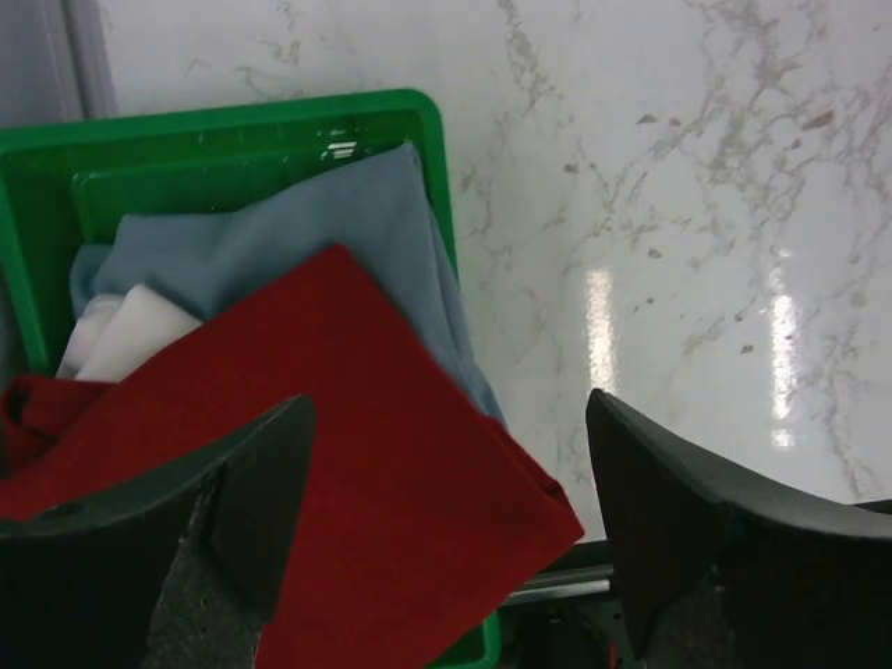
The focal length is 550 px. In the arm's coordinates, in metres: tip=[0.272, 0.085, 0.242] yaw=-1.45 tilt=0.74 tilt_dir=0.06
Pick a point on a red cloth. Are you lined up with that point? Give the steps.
Red cloth: pixel (428, 514)
Spot straight below the gripper: (436, 337)
Offset right in the picture ≈ -0.005 m
Offset up in the picture ≈ -0.078 m
Picture right, in the arm's axes = (cos(yaw), sin(yaw)) = (cos(-1.45), sin(-1.45)) = (0.121, -0.993)
Picture up, in the arm's axes = (-sin(yaw), cos(yaw)) = (0.993, 0.121)
Move = offset right * picture right + offset up * picture up = -0.005 * (0.121, -0.993) + (-0.078) * (0.993, 0.121) = (-0.078, -0.004) m
Target = tip + move = (0.272, 0.085) + (-0.078, -0.004) = (0.194, 0.081) m
Distance to move = sqrt((-0.078)^2 + (-0.004)^2) = 0.078 m
Lined up (within 0.02 m)? 0.078 >= 0.02, so no
